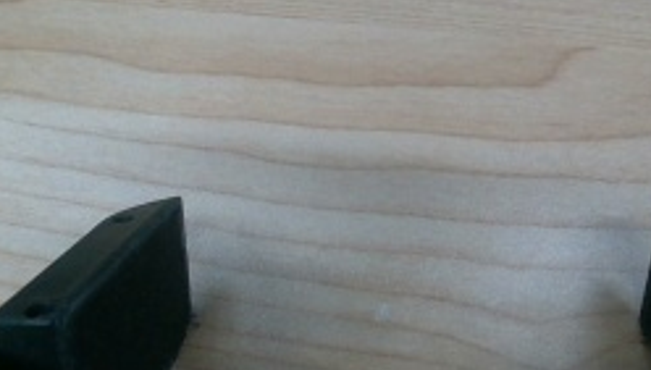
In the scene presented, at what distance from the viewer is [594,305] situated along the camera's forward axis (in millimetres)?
102

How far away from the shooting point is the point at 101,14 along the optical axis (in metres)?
0.143

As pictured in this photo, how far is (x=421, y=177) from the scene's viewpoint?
11.7 cm

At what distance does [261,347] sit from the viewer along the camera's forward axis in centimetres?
10.2

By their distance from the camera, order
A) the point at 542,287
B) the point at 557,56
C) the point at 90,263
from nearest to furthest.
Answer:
the point at 90,263
the point at 542,287
the point at 557,56

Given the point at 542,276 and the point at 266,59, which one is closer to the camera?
the point at 542,276

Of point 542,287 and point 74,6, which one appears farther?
point 74,6

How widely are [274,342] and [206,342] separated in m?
0.012

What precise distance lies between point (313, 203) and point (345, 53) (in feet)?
0.130

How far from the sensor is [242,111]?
127mm

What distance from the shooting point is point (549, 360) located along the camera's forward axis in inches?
3.84

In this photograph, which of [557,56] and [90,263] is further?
[557,56]

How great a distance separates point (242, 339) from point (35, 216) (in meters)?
0.050

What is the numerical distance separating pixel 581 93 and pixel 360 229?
0.060 meters

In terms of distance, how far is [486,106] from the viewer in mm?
125

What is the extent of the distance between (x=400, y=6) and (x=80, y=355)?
4.31 inches

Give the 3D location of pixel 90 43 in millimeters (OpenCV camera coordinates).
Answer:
(-55, -33, 138)

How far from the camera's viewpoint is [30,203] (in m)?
0.118

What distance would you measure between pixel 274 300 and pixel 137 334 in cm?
3.4

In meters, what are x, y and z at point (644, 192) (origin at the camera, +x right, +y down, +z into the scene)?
(0.065, 0.002, 0.113)

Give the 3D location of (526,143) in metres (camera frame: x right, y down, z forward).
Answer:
(0.043, -0.009, 0.120)

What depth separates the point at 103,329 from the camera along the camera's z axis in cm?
6.8

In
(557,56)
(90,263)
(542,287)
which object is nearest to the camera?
(90,263)
